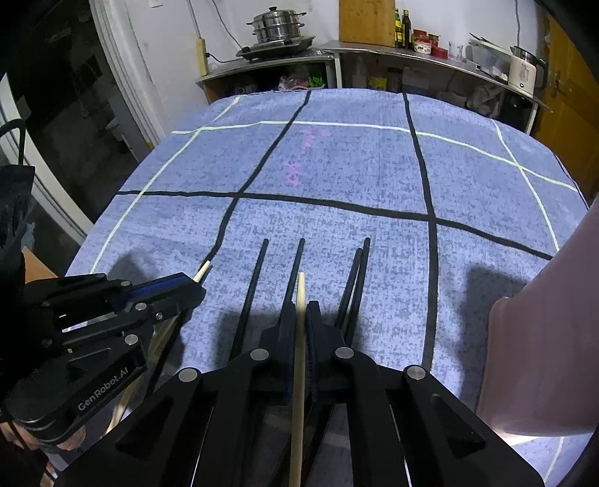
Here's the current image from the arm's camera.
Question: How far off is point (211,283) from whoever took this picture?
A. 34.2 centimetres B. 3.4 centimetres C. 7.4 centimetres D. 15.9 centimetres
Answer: D.

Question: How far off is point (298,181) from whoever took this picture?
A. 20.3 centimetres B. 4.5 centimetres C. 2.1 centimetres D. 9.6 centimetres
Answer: A.

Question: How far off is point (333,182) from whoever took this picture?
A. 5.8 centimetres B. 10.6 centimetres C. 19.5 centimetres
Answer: C.

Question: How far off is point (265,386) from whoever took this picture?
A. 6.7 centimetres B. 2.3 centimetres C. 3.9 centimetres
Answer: A.

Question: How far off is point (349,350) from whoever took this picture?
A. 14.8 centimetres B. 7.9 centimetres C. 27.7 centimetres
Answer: B.

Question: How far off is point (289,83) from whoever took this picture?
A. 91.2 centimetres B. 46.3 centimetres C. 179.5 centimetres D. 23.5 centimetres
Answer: A.

